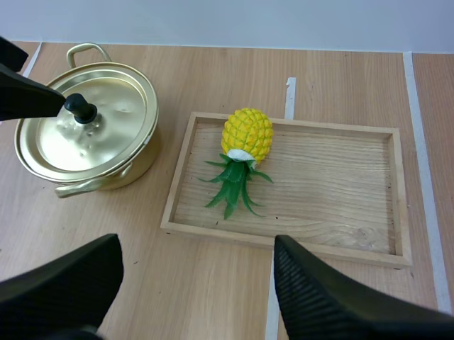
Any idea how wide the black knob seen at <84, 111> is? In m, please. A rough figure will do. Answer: 0.02 metres
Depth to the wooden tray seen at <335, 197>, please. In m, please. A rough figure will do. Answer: 0.32 metres
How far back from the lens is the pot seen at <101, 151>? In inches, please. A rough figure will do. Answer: 12 inches
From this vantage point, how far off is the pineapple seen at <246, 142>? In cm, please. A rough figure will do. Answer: 30 centimetres
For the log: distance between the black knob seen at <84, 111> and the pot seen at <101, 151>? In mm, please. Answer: 51 millimetres
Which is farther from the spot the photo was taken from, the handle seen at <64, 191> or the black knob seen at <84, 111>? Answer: the black knob
